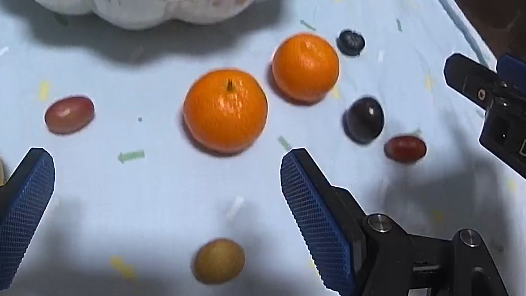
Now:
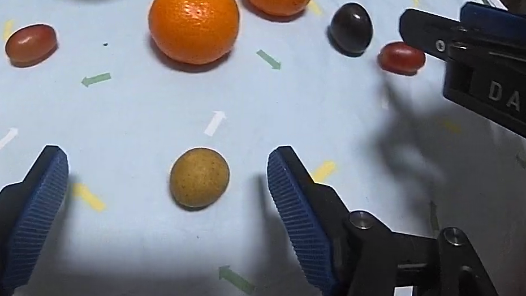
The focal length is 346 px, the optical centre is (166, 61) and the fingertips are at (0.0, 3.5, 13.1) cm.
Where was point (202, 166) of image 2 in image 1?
[223, 255]
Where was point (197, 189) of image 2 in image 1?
[216, 272]
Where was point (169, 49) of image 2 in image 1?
[201, 137]
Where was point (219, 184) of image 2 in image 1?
[235, 269]
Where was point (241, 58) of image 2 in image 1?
[264, 143]
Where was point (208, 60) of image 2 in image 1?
[235, 149]
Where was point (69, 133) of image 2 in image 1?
[104, 205]
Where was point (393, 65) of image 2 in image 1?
[396, 155]
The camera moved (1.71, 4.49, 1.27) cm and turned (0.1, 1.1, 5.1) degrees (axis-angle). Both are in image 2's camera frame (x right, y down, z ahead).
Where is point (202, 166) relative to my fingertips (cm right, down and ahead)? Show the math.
Same point in image 1: (223, 255)
Lens distortion: too large to triangulate
Depth ~ 12.1 cm
Right of the camera = (x - centre x) * depth / focal length = (202 - 166) * 12.1 / 346 = 1.3 cm
Down from the camera = (y - centre y) * depth / focal length = (166 - 61) * 12.1 / 346 = 3.7 cm
From the fingertips = (right, down, depth) - fingertips = (1.3, 3.7, 12.1) - (0.0, 3.5, 13.1) = (1.3, 0.2, -1.0) cm
Between the fingers? yes
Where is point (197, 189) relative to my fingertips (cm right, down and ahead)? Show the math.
Same point in image 1: (216, 272)
Lens distortion: too large to triangulate
Depth ~ 11.8 cm
Right of the camera ~ 1.1 cm
Down from the camera ~ 4.6 cm
From the fingertips = (right, down, depth) - fingertips = (1.1, 4.6, 11.8) - (0.0, 3.5, 13.1) = (1.1, 1.1, -1.3) cm
Between the fingers? yes
